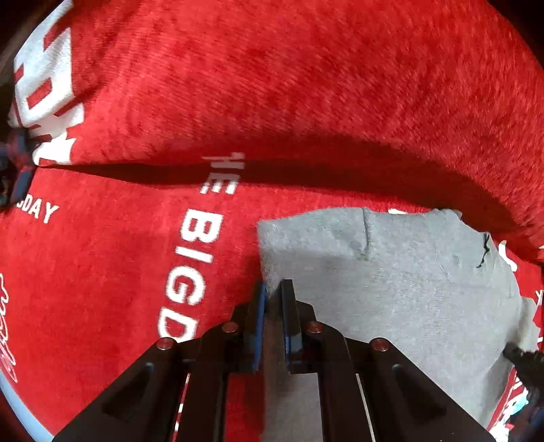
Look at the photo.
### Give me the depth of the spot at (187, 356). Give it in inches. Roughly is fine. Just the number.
3

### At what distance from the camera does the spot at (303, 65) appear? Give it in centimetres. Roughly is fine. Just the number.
9

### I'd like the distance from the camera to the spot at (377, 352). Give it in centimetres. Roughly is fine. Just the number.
6

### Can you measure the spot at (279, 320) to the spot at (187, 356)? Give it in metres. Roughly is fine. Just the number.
0.06

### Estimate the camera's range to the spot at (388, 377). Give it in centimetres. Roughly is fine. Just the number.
5

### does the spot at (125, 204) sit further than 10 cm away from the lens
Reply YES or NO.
YES

